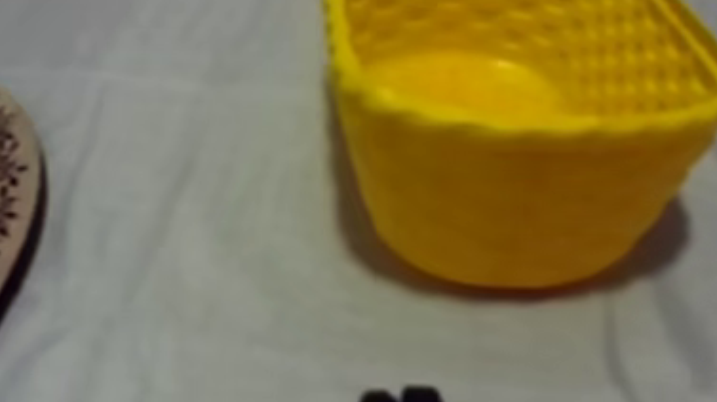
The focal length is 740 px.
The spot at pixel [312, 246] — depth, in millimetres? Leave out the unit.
344
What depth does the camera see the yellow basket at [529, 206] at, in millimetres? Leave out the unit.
279
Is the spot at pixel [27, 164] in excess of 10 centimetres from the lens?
Yes.
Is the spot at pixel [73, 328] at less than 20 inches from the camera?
Yes.
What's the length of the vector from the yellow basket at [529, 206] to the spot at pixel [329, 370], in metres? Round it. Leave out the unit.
0.10
